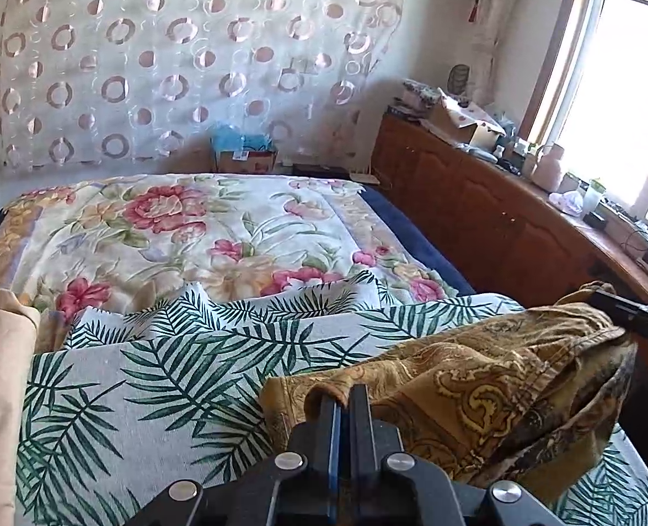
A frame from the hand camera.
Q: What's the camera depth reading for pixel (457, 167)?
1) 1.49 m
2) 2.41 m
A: 1
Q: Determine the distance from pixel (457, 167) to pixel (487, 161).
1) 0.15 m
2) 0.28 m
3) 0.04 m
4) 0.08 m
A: 1
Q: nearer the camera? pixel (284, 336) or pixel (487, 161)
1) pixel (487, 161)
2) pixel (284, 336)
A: 2
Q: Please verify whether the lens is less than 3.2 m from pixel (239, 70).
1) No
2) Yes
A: 2
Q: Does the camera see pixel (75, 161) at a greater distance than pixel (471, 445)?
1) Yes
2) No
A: 1
